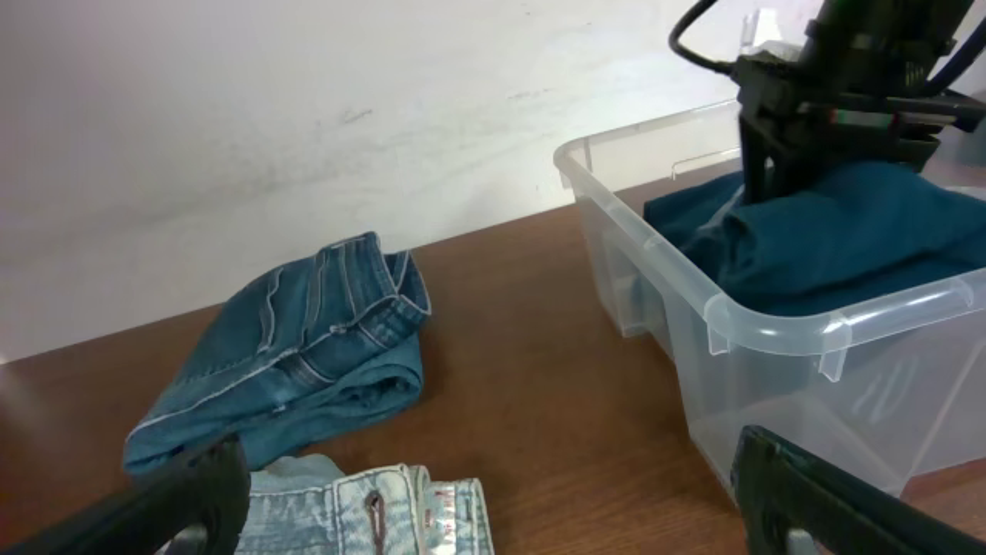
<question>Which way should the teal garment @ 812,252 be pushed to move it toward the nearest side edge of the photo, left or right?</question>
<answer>right</answer>
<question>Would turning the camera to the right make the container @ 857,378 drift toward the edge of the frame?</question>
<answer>no</answer>
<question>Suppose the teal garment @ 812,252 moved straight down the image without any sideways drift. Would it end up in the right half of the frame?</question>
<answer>yes</answer>
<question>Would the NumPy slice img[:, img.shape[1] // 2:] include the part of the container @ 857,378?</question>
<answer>yes</answer>
